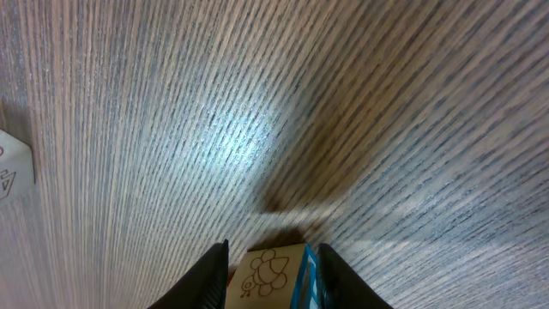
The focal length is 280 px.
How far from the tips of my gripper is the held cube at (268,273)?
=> About 12 millimeters from the held cube at (268,273).
